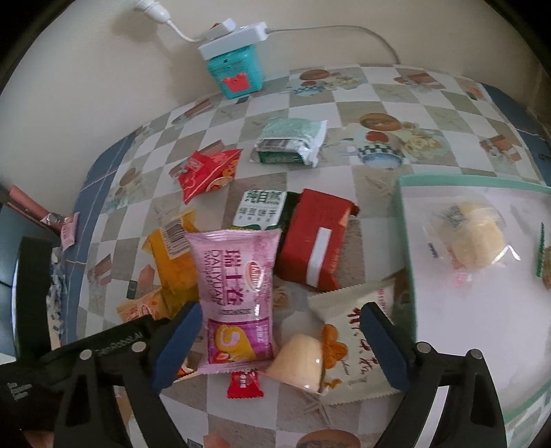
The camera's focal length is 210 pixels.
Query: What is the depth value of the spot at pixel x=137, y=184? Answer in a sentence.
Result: It's 29.6 cm away.
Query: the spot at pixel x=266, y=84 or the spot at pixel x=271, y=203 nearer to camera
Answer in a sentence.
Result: The closer one is the spot at pixel x=271, y=203.
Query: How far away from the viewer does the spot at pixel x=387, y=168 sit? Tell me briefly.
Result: About 18.4 cm.
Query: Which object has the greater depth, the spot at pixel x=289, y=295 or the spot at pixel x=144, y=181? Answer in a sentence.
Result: That's the spot at pixel x=144, y=181.
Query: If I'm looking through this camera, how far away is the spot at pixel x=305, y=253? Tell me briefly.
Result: 14.8 cm or so.
